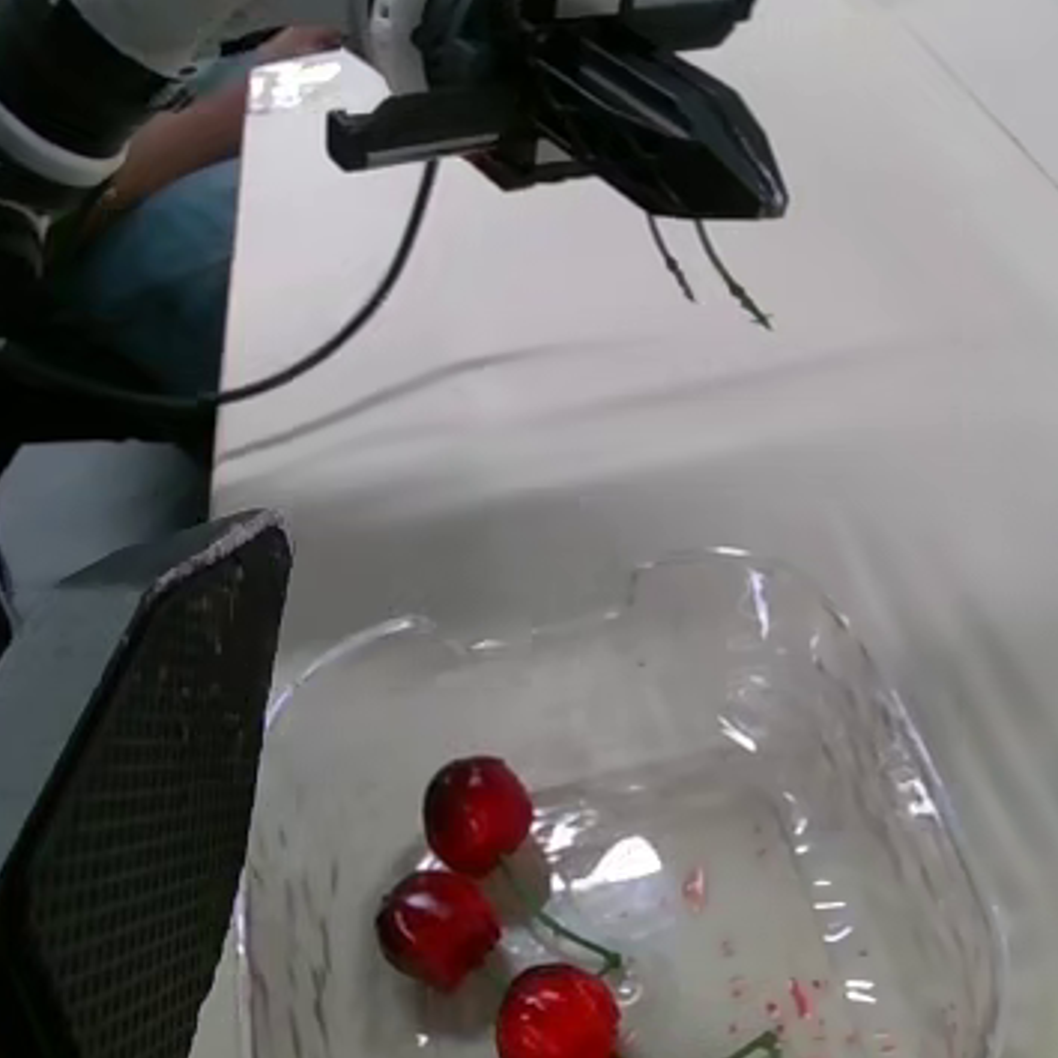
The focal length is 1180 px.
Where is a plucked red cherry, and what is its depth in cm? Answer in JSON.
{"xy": [557, 1029], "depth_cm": 27.5}
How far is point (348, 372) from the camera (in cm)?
50.0
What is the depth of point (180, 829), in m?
0.074
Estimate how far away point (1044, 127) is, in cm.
56.3
